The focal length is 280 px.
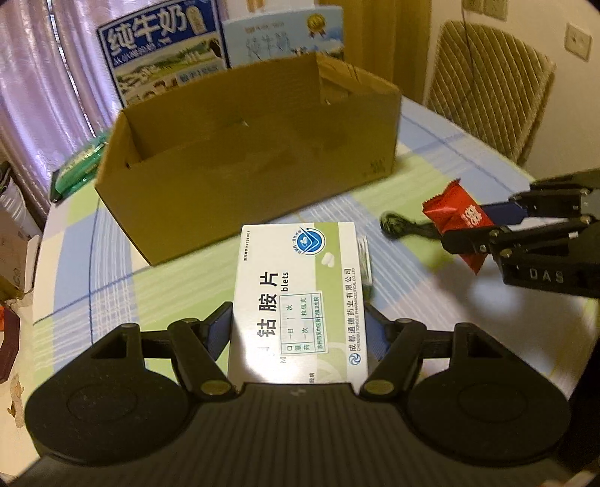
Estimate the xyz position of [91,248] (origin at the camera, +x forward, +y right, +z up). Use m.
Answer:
(0.329, -0.303, -0.014)

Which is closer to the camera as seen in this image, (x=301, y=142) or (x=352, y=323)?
(x=352, y=323)

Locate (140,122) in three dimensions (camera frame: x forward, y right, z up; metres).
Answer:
(0.356, -0.243, 0.181)

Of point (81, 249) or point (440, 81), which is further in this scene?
point (440, 81)

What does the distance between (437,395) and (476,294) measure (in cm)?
24.4

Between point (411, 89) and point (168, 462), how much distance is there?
119.4cm

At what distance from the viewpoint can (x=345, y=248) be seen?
158 mm

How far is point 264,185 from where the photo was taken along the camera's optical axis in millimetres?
291

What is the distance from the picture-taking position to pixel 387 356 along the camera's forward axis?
75 millimetres

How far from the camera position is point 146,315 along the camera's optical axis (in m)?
0.262

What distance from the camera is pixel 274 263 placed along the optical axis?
0.156 meters

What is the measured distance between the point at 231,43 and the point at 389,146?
37.4cm

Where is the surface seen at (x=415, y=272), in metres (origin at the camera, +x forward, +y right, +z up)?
(0.270, 0.120, -0.034)

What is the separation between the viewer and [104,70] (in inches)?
36.03

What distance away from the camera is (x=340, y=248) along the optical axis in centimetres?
15.9

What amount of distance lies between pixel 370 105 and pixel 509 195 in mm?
259

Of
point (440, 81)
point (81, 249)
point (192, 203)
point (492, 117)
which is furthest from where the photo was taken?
point (440, 81)

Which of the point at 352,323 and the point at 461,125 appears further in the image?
the point at 461,125

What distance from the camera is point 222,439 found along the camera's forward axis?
0.143ft

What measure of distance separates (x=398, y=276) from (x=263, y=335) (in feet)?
0.592

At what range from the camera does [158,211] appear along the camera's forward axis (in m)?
0.253

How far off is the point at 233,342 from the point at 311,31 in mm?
610

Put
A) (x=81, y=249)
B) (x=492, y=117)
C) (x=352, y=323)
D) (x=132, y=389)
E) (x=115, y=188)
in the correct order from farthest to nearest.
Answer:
(x=492, y=117)
(x=81, y=249)
(x=115, y=188)
(x=352, y=323)
(x=132, y=389)
